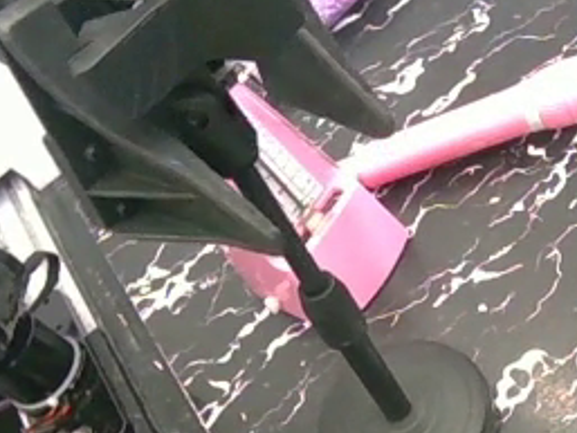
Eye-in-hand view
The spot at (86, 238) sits 844 millimeters from the camera.
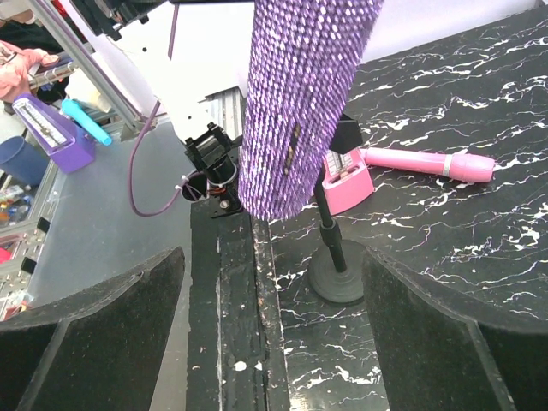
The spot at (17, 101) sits 768 millimeters from the camera.
